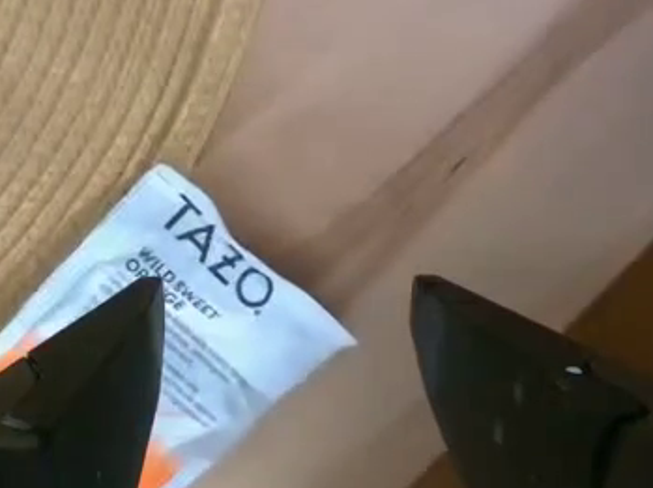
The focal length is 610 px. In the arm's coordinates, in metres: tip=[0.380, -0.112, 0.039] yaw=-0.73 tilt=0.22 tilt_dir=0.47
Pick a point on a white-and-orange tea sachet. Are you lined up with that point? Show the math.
White-and-orange tea sachet: pixel (191, 339)
Where the gripper would land: (270, 252)
Error right in the picture ≈ -0.020 m
Error up in the picture ≈ -0.021 m
Picture right, in the arm's axes = (cos(yaw), sin(yaw)) = (cos(-0.73), sin(-0.73)) = (0.745, -0.667)
Picture up, in the arm's axes = (-sin(yaw), cos(yaw)) = (0.667, 0.745)
Move = error right × picture right + error up × picture up = -0.020 × (0.745, -0.667) + (-0.021) × (0.667, 0.745) = (-0.029, -0.002) m
New position = tip + move = (0.380, -0.112) + (-0.029, -0.002) = (0.351, -0.114) m
Distance to move = √((-0.029)² + (-0.002)²) = 0.029 m
Lined up (within 0.02 m)? 0.029 ≥ 0.02, so no
